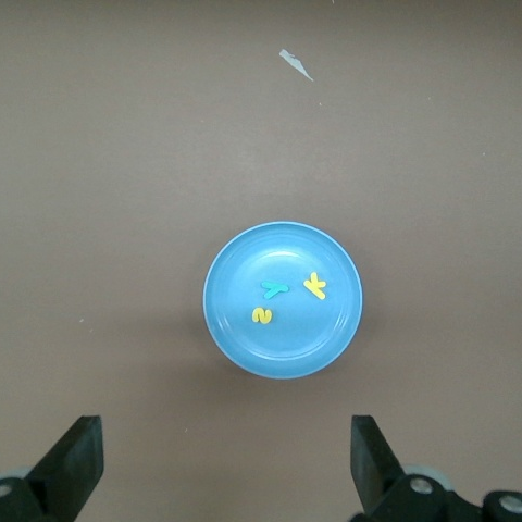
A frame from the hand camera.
Q: Does the ray from the fingers go within 2.3cm of the blue plate @ (x=284, y=290)? Answer yes or no.
A: No.
Q: Checking: how far is the blue plate @ (x=284, y=290) from my camera right now, in centimetres? Roughly is fine. Use a full sentence.
A: The scene depth at the blue plate @ (x=284, y=290) is 54cm.
